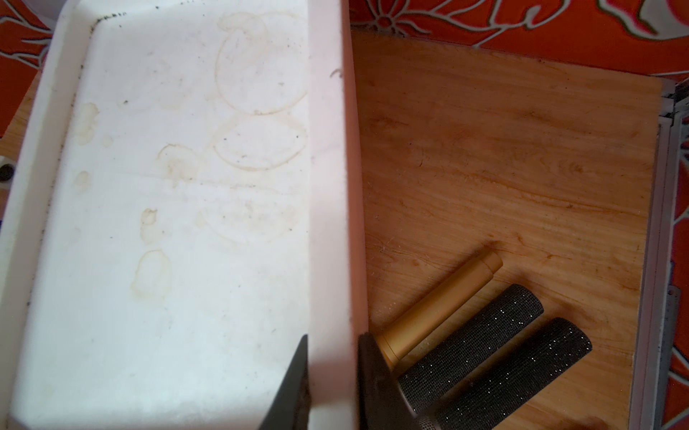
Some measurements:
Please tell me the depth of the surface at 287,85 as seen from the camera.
approx. 13.1cm
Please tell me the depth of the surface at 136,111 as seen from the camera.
approx. 14.1cm
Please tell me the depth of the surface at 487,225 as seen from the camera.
approx. 33.6cm
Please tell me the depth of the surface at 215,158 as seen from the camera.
approx. 12.7cm
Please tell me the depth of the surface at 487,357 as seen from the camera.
approx. 28.8cm
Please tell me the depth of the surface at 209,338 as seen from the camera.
approx. 10.7cm
